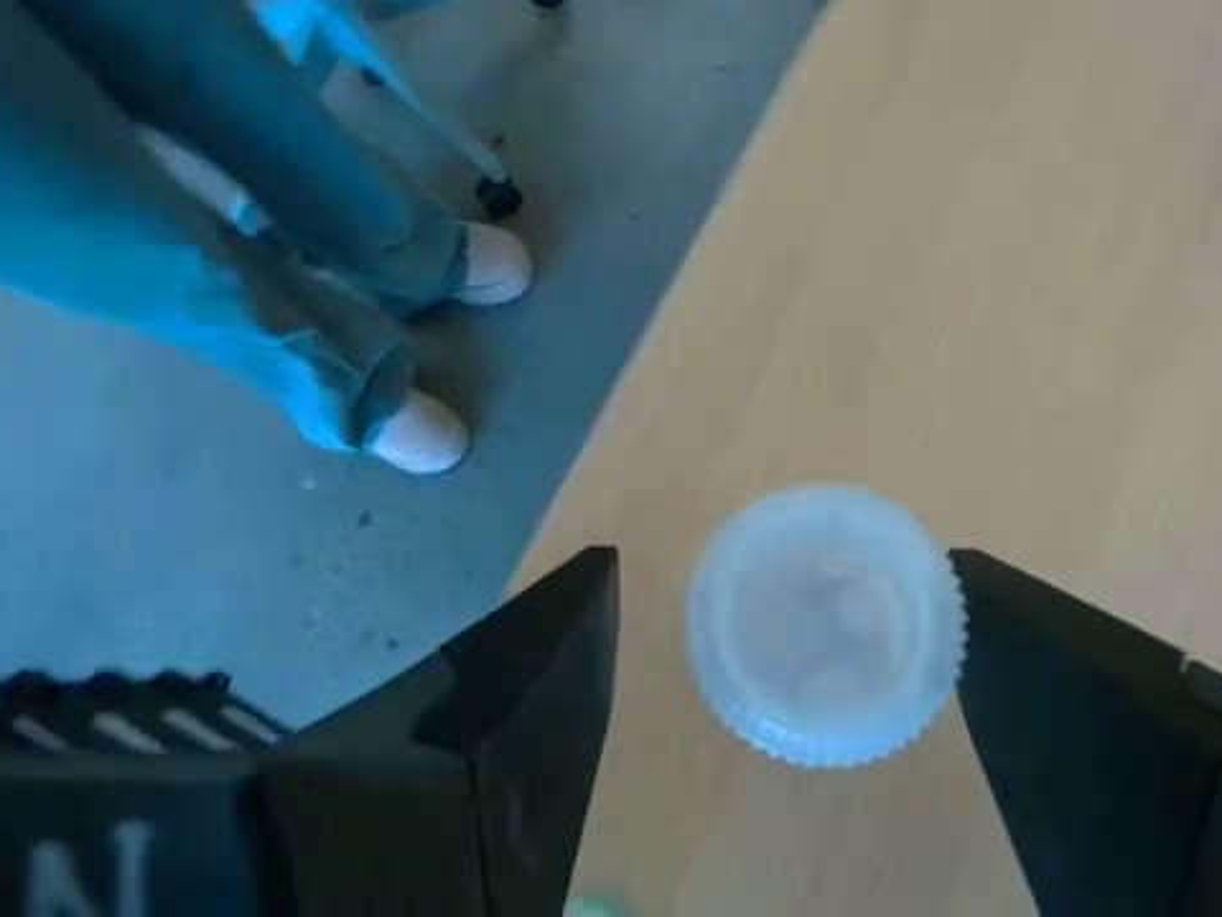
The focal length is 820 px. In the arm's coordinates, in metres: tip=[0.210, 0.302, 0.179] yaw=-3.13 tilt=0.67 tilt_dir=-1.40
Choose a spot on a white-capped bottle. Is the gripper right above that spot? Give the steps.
White-capped bottle: pixel (821, 625)
Where the gripper would land: (781, 587)
Offset right in the image ≈ 0.004 m
Offset up in the image ≈ -0.006 m
Image right, in the arm's axes = (cos(yaw), sin(yaw)) = (cos(-3.13), sin(-3.13)) = (-1.000, -0.012)
Image up, in the arm's axes = (-sin(yaw), cos(yaw)) = (0.012, -1.000)
Move = offset right × image right + offset up × image up = 0.004 × (-1.000, -0.012) + (-0.006) × (0.012, -1.000) = (-0.004, 0.006) m
Target = tip + move = (0.210, 0.302) + (-0.004, 0.006) = (0.206, 0.308) m
Length of the move = √((-0.004)² + 0.006²) = 0.007 m
Lined up (within 0.02 m)? 0.007 < 0.02, so yes
